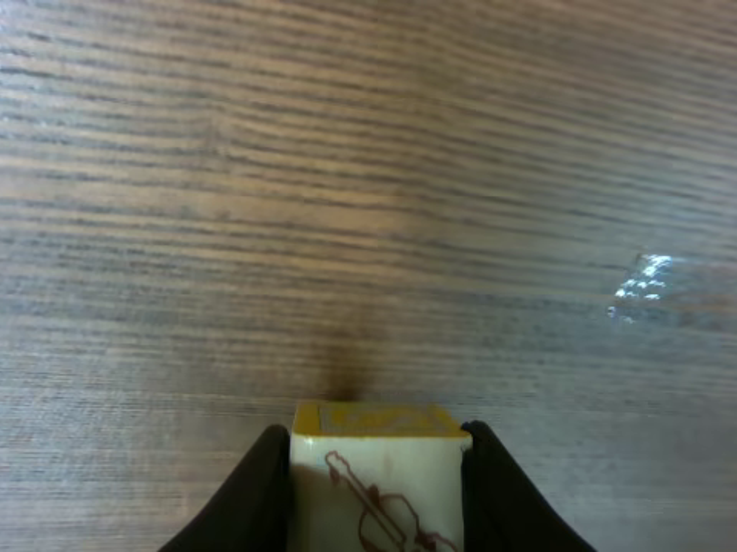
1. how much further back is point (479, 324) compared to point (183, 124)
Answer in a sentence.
Compared with point (183, 124), point (479, 324) is farther from the lens by 2.3 centimeters.
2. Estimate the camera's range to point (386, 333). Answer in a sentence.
The camera's distance to point (386, 333) comes out to 11.6 centimeters.
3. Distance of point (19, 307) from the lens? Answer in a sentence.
Point (19, 307) appears at a camera distance of 10.1 centimeters.
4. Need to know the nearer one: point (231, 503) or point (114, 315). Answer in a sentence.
Of point (114, 315) and point (231, 503), the one nearer the lens is point (231, 503).
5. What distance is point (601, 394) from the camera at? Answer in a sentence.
The depth of point (601, 394) is 13.2 centimeters.
